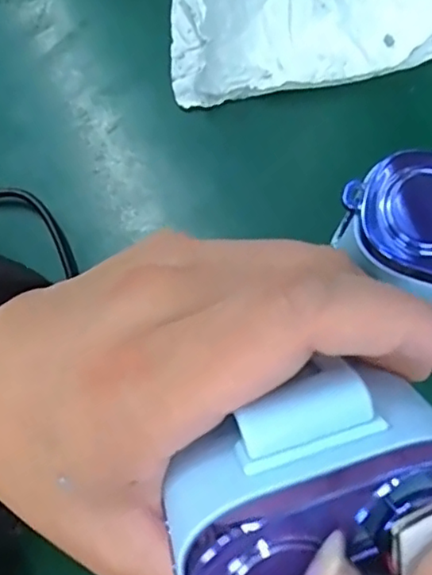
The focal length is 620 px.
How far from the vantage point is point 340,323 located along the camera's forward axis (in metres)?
0.121

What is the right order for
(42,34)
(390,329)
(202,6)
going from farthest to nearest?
(42,34) > (202,6) > (390,329)

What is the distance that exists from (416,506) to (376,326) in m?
0.036

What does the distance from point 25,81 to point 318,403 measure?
21.0cm

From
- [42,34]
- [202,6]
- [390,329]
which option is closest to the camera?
[390,329]

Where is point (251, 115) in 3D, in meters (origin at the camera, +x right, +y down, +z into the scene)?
(0.016, -0.075, 0.268)

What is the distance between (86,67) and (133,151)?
0.146 ft

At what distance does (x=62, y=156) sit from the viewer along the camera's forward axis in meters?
0.264

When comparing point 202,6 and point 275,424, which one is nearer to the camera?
point 275,424

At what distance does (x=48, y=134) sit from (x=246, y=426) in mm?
185

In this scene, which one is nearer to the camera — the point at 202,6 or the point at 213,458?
the point at 213,458

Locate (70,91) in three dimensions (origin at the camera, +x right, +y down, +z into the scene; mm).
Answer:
(-63, -85, 269)

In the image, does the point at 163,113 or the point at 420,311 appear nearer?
the point at 420,311

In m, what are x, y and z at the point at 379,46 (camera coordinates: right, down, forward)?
(0.071, -0.104, 0.260)

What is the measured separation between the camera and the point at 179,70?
0.875 feet

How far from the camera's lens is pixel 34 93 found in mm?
268

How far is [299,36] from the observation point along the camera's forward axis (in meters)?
0.266

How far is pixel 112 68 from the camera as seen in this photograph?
10.76 inches

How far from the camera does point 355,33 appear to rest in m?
0.263

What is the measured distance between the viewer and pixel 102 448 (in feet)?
0.433

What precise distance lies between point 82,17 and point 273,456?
0.232 metres

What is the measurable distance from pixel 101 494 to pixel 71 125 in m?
0.175

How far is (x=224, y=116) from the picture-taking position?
0.884ft
